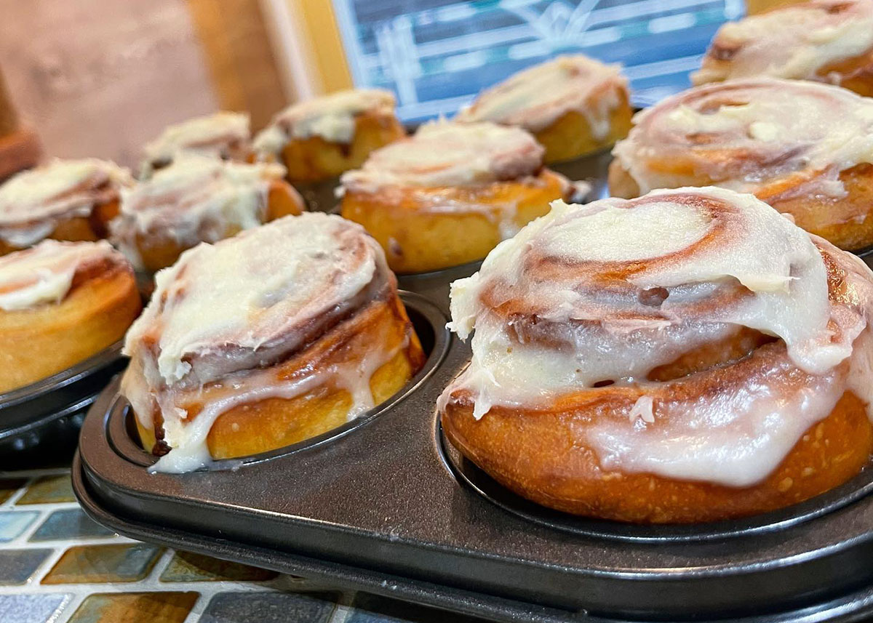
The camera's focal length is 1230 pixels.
hey which is further back, the spot at [150, 389] or the spot at [833, 492]
=> Between the spot at [833, 492] and the spot at [150, 389], the one that lies farther from the camera is the spot at [150, 389].
If I'm looking through this camera, how far away is the cinnamon roll @ [265, 341]?
=> The range from the camera to the cinnamon roll @ [265, 341] is 28.4 centimetres.
Find the depth of the mosaic tile @ [269, 608].
=> Seen from the camera, the mosaic tile @ [269, 608] lies at a depth of 26.2 centimetres.
How far does the spot at [682, 496] lie from the point of view of this shot?
=> The range from the camera to the spot at [682, 496] is 22.8 centimetres.
Depth reading at the spot at [771, 325]?
=> The spot at [771, 325] lies at roughly 23.1 centimetres from the camera.
